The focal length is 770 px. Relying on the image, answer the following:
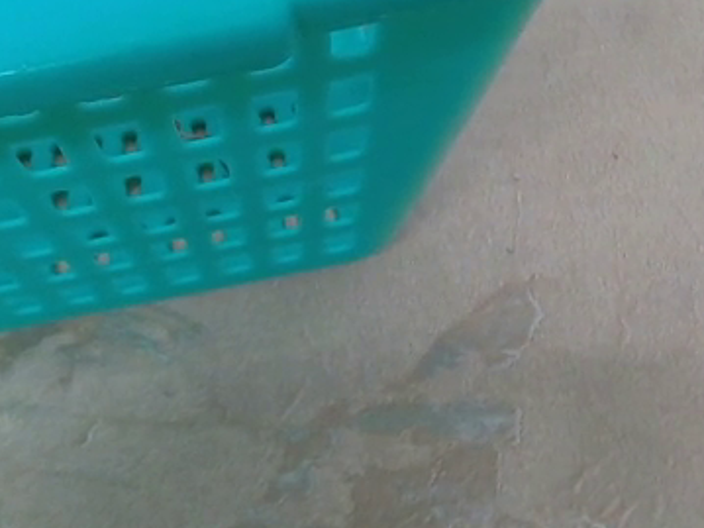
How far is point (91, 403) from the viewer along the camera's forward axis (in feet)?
0.526

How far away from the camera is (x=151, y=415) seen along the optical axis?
15.9cm

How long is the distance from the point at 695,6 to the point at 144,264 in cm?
18.2

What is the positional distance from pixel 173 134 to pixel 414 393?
0.080 meters

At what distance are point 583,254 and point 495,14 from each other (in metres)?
0.096

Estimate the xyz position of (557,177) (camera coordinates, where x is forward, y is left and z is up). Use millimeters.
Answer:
(194, -51, 22)

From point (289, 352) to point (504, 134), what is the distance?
0.270ft

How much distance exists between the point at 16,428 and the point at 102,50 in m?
0.113

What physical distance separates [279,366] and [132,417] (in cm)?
3.2

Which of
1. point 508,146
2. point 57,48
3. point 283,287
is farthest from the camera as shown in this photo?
point 508,146

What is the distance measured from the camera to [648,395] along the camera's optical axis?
162mm

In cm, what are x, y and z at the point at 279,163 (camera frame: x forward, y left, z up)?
(12.7, 1.2, 1.7)

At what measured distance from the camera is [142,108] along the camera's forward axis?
99mm

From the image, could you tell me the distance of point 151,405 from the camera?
160 millimetres

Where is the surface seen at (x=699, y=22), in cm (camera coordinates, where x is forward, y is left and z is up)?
(22.6, -10.2, 7.1)

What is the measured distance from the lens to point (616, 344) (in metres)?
0.168

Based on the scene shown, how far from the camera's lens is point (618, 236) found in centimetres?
18.4

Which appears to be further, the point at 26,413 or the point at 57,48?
the point at 26,413

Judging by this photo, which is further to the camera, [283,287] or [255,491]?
[283,287]

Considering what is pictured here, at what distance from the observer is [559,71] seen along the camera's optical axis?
0.214m

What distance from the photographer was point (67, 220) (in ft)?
0.408

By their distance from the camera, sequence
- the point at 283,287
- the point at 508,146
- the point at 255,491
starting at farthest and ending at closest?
the point at 508,146 → the point at 283,287 → the point at 255,491
